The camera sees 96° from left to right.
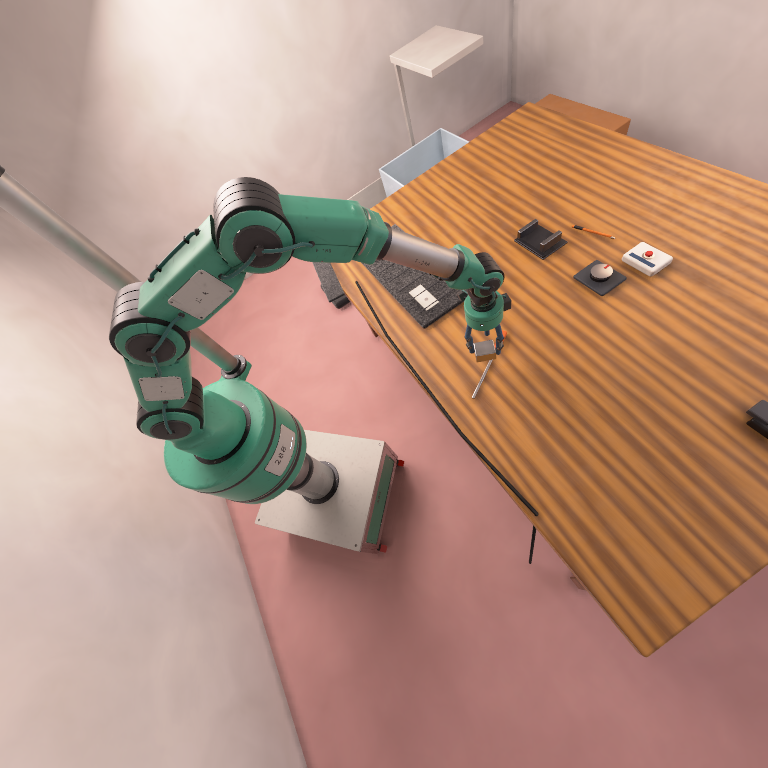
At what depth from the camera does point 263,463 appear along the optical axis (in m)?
0.993

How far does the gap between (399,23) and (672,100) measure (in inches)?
71.85

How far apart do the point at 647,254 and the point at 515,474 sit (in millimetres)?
879

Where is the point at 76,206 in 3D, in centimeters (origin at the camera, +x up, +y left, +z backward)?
(110.0, 190.6, -214.6)

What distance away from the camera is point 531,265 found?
133.4 centimetres

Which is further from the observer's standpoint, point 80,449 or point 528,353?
point 80,449

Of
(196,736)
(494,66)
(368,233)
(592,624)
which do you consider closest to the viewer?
(368,233)

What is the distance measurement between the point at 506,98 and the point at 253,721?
4.550 m

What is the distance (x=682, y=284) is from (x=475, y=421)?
0.813 meters

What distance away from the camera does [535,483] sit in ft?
3.224

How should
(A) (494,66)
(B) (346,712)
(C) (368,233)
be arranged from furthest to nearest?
1. (A) (494,66)
2. (B) (346,712)
3. (C) (368,233)

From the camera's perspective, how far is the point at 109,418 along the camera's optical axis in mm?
1648

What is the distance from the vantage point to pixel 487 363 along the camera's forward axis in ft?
3.923

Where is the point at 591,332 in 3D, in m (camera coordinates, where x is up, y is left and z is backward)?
(0.170, -0.684, -1.142)

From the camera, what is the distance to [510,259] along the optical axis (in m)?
1.376

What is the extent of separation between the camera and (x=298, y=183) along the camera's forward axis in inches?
106.91

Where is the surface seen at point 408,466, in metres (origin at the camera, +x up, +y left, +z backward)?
(-0.445, -0.132, -1.867)

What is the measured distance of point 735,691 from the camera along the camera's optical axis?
1.188 meters

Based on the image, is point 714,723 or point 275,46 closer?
point 714,723

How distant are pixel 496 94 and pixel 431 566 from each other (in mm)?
3764

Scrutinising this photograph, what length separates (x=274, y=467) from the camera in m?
1.037

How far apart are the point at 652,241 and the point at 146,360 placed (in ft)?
5.200

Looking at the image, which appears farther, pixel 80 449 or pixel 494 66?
pixel 494 66
